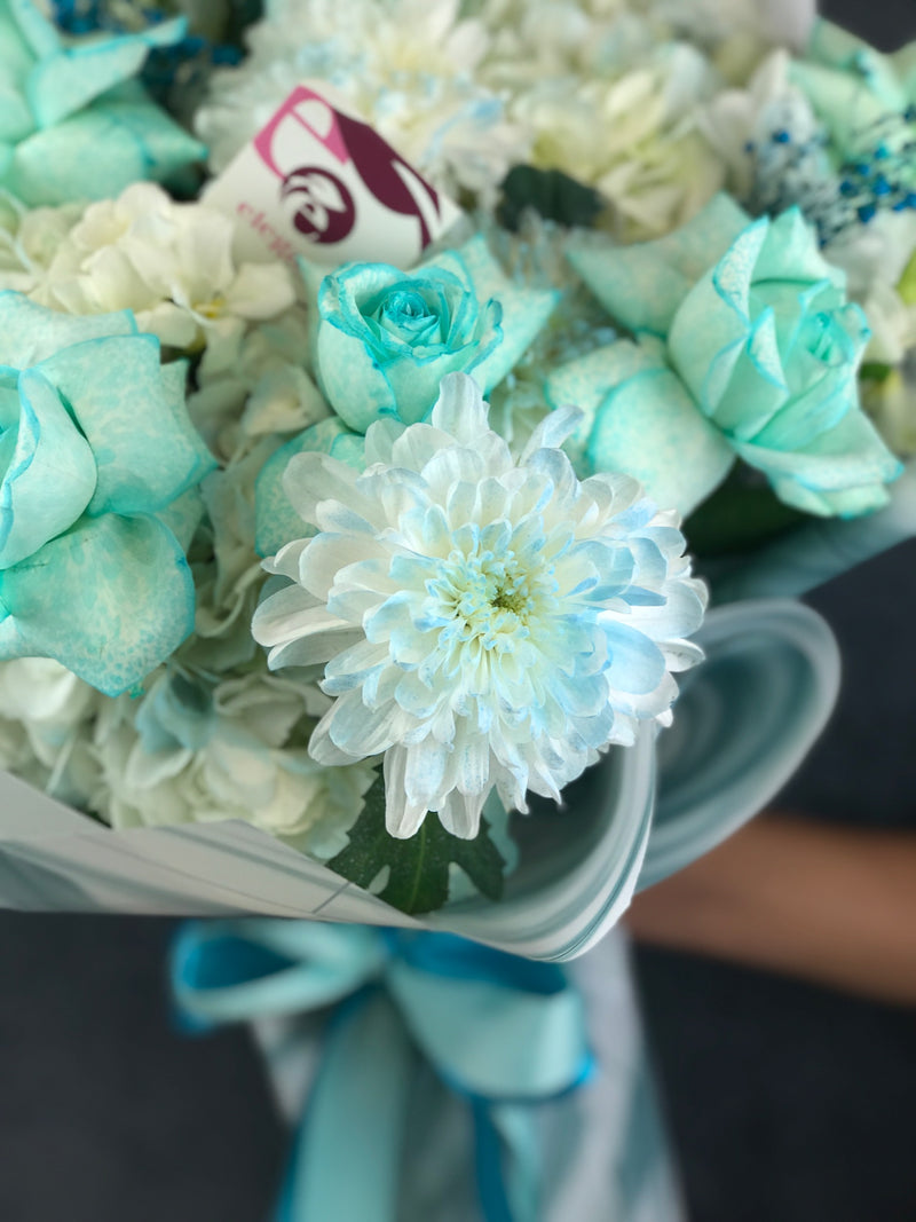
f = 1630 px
Q: Do you know how wide the turquoise-tipped rose seen at [728, 367] is? Answer in m. Tell me briefly.
A: I'd estimate 0.097 metres.
Q: At what distance from the camera does the blue rose bud seen at [419, 331] appear? Answer in m. Tell me briefly.
A: 0.359 metres from the camera.
Q: In this image, is the white chrysanthemum seen at [476, 608] narrower than 0.05 metres? True or false?
A: False
Q: The turquoise-tipped rose seen at [728, 367] from the white chrysanthemum seen at [476, 608], distance? Answer in m. Tell me briefly.
A: About 0.098 metres, straight-line.
